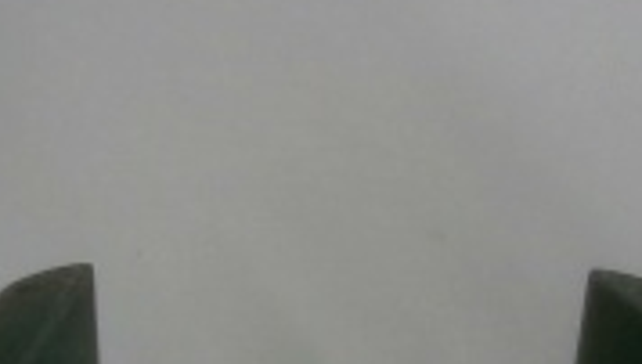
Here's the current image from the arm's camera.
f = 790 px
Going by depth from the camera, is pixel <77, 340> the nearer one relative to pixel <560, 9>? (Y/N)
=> Y
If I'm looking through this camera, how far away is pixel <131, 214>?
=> 21.6 cm
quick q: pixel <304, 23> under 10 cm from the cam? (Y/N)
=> N
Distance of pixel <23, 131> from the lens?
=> 22.6 cm
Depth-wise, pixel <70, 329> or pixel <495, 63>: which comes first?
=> Pixel <70, 329>
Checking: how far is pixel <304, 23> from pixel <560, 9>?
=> 9.2 cm
